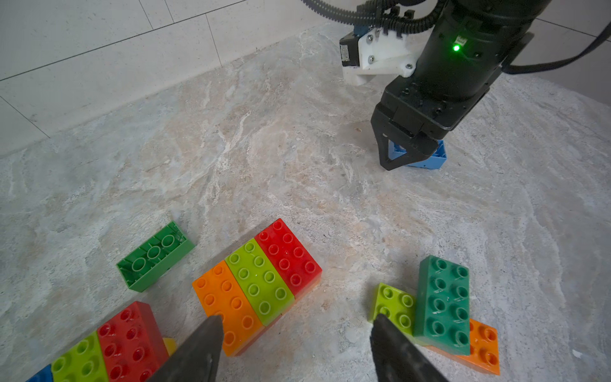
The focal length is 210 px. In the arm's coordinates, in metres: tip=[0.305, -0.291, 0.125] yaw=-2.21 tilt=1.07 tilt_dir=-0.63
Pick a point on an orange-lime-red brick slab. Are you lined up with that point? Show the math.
Orange-lime-red brick slab: at (257, 284)
Going straight down, the gripper lands at: (301, 338)
Gap right in the picture ≈ -0.035 m
Gap up in the picture ≈ 0.034 m
Picture right, in the arm's axes = (cos(yaw), sin(yaw)) = (cos(-2.21), sin(-2.21)) = (-0.597, -0.803)
Picture up, in the arm's axes = (-sin(yaw), cos(yaw)) = (0.803, -0.597)
Move = gap right × picture right + gap up × picture up = -0.035 × (-0.597, -0.803) + 0.034 × (0.803, -0.597) = (0.048, 0.008) m
Target = tip + move = (0.305, -0.291) + (0.048, 0.008) = (0.353, -0.283) m
Length of the move = √(0.048² + 0.008²) = 0.049 m
Lined up (within 0.02 m)? 0.049 ≥ 0.02, so no
